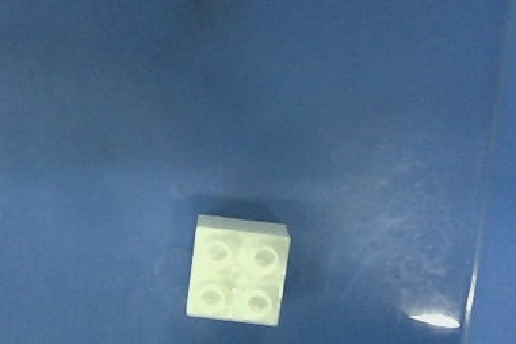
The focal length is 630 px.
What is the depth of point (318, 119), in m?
0.224
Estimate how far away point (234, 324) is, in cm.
23.9
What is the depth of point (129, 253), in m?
0.235
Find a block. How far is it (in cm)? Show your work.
Position in the image: (240, 255)
Edge pixels: (232, 320), (244, 222)
Size in the image = sqrt((244 - 232)^2 + (320 - 222)^2) = 99 px
True size ≈ 3.4 cm
Distance = focal length * true size / size in the image = 630 * 3.4 / 99 = 21.6 cm
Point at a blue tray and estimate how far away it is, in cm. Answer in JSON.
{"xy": [48, 58], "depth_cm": 22.3}
